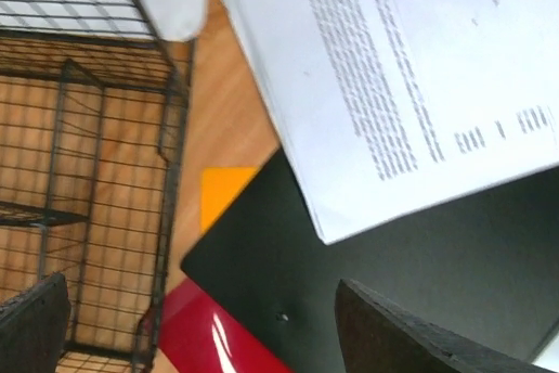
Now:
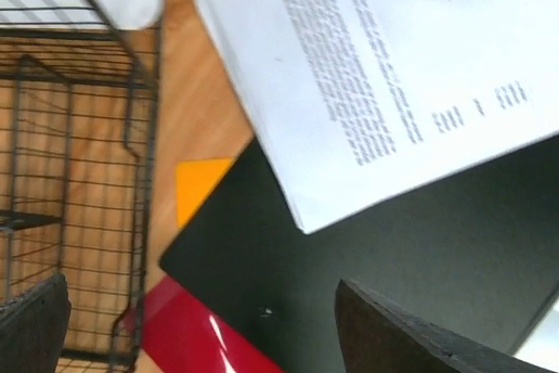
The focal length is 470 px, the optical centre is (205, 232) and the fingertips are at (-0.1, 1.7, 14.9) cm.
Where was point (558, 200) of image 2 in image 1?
out of view
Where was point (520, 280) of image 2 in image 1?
[533, 299]
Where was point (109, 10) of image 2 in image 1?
[157, 22]
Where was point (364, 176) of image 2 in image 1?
[385, 190]
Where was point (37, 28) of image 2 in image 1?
[84, 35]
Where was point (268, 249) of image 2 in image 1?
[287, 257]
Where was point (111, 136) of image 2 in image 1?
[140, 139]
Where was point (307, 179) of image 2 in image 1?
[329, 190]
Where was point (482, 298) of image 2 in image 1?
[496, 315]
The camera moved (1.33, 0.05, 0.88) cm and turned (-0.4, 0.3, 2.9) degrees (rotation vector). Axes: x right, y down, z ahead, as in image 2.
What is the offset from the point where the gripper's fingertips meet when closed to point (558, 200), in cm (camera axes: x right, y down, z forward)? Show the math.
Same point in image 1: out of view, so can't triangulate
Depth ~ 27.1 cm
Right of the camera ~ 20.6 cm
Down from the camera ~ -1.9 cm
Offset = (right, down, depth) - fingertips = (20.6, -1.9, 27.1) - (-0.1, 1.7, 14.9) = (20.7, -3.6, 12.2) cm
Between the fingers? no
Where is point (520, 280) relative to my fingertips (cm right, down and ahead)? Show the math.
Same point in image 1: (533, 299)
Lens distortion: small
Corrected for the turn = (533, 299) rotated by (0.4, -0.3, -2.9) degrees = (532, 279)
Shift in x = 532 - 520 = 12 px
Pixels from centre = 532 - 205 = 327 px
Depth = (focal length * move right - pixels from centre * move ahead) / shift = (470 * 1.33 - 327 * 0.88) / 12 = (625.1 - 287.76) / 12 = 337.34 / 12 = 28.1 cm
Right of the camera ~ 19.1 cm
Down from the camera ~ 2.9 cm
Offset = (right, down, depth) - fingertips = (19.1, 2.9, 28.1) - (-0.1, 1.7, 14.9) = (19.2, 1.2, 13.2) cm
Between the fingers? no
